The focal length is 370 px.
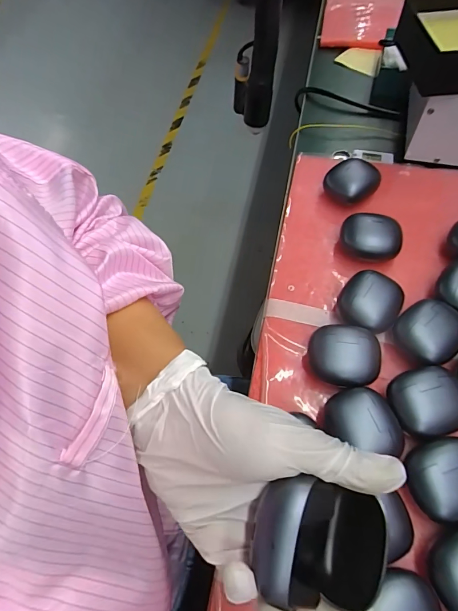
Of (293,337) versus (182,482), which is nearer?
(182,482)

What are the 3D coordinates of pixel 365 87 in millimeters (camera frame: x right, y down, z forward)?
(203, -325, 549)

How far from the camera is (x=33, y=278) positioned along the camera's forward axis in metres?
0.144

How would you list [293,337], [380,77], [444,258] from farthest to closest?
[380,77] > [444,258] > [293,337]

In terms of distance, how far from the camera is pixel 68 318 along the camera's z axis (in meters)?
0.151

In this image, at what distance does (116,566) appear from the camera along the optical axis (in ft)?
0.575

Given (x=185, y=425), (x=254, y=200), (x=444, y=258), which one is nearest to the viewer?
(x=185, y=425)

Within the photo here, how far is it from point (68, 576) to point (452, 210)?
443 mm

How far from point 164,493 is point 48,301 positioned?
108mm

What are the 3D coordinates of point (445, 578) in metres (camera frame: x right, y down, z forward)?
(0.132, 0.167, 0.225)

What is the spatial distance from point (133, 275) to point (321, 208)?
0.802 feet

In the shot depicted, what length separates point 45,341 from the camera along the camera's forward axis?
147 millimetres

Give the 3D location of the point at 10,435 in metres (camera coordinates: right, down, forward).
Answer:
(-0.088, 0.052, 0.148)

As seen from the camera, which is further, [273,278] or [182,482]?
[273,278]

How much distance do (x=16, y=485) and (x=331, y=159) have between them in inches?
16.97

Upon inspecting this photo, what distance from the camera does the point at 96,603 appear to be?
0.558 ft

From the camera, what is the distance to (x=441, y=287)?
32.8 cm

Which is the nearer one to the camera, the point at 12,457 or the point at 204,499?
the point at 12,457

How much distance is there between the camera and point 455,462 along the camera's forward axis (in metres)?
0.249

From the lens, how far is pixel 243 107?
506 millimetres

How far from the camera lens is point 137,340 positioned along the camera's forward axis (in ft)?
0.711

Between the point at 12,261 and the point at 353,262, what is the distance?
0.302 meters

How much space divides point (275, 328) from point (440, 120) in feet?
0.925
